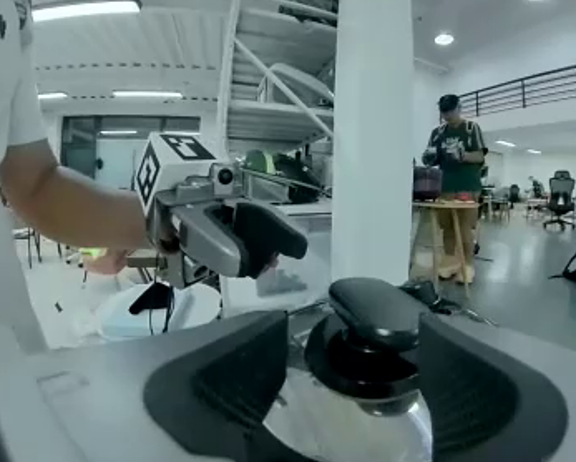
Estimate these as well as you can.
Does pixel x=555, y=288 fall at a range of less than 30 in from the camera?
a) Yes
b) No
b
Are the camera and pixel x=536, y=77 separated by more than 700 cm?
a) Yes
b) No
b
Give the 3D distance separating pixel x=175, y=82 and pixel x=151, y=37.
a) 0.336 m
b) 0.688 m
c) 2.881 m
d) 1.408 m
d
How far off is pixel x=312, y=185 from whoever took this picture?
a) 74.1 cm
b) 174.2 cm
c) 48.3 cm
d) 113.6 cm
d
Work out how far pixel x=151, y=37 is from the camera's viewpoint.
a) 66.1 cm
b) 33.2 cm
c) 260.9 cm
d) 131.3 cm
c
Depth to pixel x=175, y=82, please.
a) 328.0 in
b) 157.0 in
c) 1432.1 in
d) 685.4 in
b
